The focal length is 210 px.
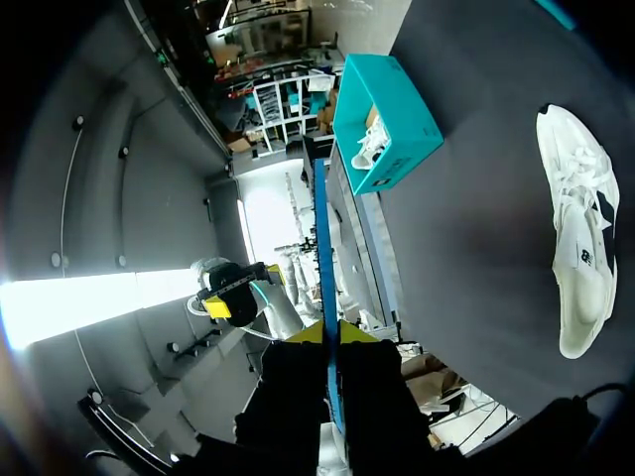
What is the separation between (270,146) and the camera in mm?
4286

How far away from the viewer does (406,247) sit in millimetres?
726

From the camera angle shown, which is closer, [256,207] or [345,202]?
[345,202]

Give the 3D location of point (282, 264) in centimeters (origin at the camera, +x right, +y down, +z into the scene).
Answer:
(-41.5, 16.5, 166.1)

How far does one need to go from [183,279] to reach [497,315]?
246.5 cm

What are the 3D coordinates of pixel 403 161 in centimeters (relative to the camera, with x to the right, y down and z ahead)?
(17.1, -20.2, 46.1)

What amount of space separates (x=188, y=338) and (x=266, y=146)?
14.579 ft

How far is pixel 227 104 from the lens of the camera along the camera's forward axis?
7.808 feet

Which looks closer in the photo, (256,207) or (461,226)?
(461,226)

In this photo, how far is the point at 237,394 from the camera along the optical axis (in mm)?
3173

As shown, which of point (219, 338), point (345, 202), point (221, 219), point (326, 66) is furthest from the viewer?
point (221, 219)

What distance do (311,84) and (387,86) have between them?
322.7cm

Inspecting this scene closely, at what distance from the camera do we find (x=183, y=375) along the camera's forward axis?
163.6cm

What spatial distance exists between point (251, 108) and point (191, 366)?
13.052 feet

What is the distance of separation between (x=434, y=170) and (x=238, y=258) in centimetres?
494.8

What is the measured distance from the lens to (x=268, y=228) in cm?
478.9

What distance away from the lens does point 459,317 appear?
468mm

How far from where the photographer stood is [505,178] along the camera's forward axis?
0.248 m

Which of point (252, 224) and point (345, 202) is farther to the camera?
point (252, 224)

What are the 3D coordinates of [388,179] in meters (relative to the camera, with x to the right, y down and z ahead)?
(0.170, -0.197, 0.606)

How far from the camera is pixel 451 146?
0.352m

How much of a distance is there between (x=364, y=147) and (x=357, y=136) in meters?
0.163

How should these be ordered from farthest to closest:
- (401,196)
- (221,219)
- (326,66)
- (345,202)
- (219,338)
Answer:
(221,219), (219,338), (326,66), (345,202), (401,196)
